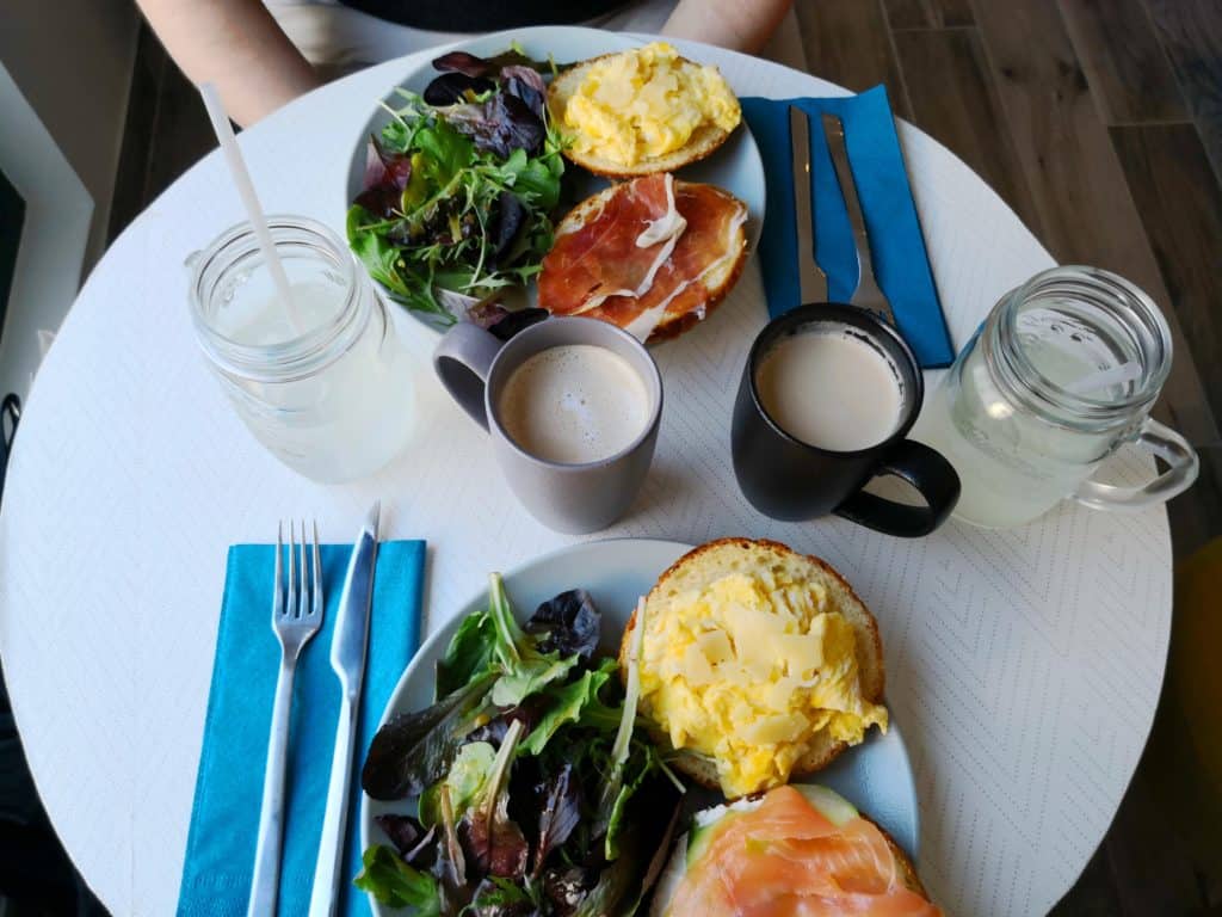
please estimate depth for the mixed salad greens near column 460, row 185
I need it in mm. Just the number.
706
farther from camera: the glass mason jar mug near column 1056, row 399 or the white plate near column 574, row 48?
white plate
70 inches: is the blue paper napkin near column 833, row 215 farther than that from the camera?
nope
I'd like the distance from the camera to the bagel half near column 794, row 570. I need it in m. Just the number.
0.592
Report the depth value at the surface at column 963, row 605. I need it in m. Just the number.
0.631
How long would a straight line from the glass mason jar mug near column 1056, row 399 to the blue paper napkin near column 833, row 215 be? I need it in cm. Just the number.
20.4
